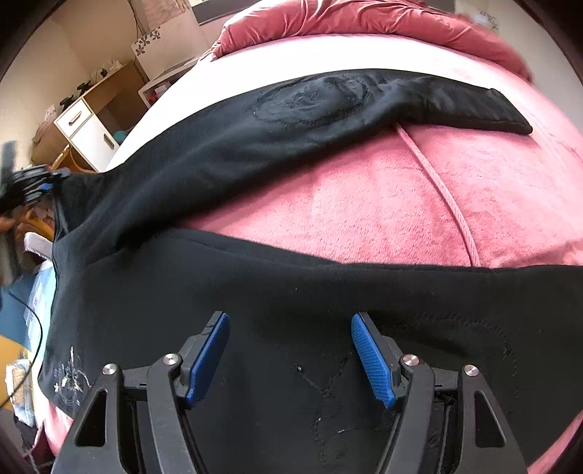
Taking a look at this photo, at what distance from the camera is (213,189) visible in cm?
17.5

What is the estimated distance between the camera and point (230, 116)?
218mm

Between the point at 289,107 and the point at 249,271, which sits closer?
the point at 249,271

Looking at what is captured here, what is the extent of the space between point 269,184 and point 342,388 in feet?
0.512

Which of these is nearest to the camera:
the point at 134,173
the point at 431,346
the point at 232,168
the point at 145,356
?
the point at 431,346

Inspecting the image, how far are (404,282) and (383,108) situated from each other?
0.548 feet

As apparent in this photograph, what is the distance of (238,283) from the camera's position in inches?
5.50

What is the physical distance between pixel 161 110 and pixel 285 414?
0.632m

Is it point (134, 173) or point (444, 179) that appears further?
point (134, 173)

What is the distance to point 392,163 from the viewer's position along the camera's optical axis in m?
0.166

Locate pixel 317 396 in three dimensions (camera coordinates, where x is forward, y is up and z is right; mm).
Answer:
(107, -80, 15)

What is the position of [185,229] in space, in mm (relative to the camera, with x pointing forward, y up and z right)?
(172, 21, -87)

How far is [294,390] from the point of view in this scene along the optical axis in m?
0.111

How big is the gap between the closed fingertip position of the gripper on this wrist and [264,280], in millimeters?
27

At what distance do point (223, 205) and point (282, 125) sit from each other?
0.094 m

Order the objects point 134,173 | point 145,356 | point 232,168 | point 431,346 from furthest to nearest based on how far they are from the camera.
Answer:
point 134,173 → point 232,168 → point 145,356 → point 431,346

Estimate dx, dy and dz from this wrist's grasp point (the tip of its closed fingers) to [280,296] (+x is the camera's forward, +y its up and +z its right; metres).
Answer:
(0.001, 0.011, -0.007)

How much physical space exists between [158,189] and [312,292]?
0.167 m

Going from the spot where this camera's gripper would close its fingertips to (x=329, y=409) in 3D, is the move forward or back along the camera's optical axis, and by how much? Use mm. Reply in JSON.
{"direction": "back", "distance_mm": 27}

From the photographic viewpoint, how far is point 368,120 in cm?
17.1

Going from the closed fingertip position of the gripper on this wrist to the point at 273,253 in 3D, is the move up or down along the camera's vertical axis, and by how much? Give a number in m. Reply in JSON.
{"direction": "up", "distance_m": 0.037}

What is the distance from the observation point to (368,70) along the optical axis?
23.9cm

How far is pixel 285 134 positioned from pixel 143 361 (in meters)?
0.225

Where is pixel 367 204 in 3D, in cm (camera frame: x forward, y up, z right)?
(15.2, 3.6, 5.5)

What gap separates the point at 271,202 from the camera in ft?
0.553

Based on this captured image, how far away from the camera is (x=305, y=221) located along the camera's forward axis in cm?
15.5
